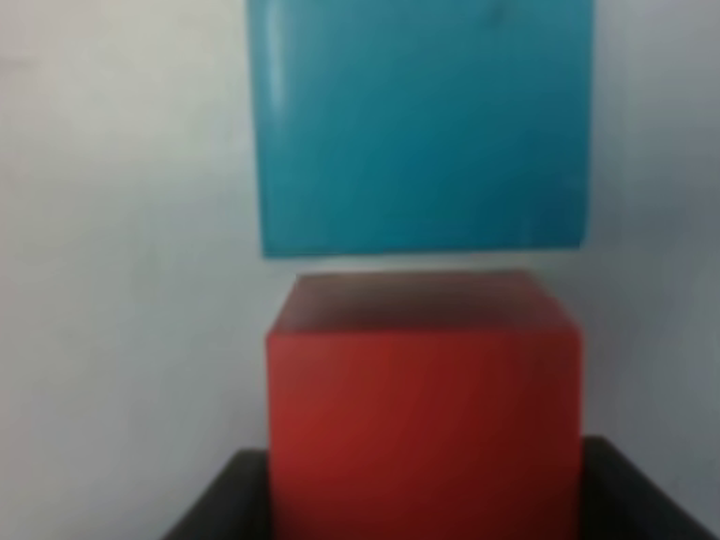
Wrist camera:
- depth reading for the red cube at (x=424, y=426): 4.0in.
- viewer distance to the point at (x=187, y=529): 4.0in.
- the red cube at (x=424, y=426) distance from the point at (x=187, y=529): 1.2in.
- the point at (x=272, y=475) to the teal cube at (x=423, y=100) straight line: 1.9in.
- distance camera to the teal cube at (x=423, y=100): 3.9in.
- Distance (the point at (x=396, y=396), the point at (x=503, y=79)): 1.6in.
- est. distance the point at (x=415, y=34) to the point at (x=67, y=15): 2.4in.
